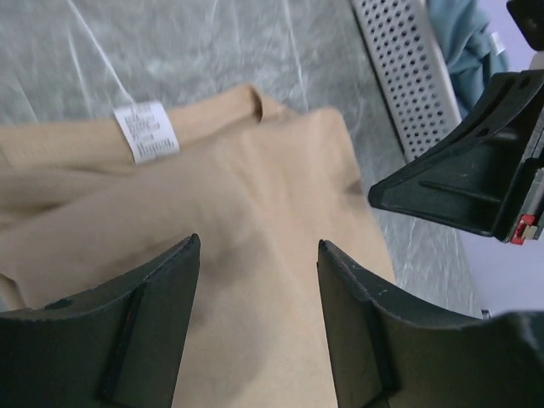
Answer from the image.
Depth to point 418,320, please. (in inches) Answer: 2.4 in
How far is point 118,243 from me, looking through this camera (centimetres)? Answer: 14.4 cm
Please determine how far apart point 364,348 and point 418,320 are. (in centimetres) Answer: 1.9 cm
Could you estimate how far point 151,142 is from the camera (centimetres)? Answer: 18.6 cm
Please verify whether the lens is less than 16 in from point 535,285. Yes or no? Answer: no
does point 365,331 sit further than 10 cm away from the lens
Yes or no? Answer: no
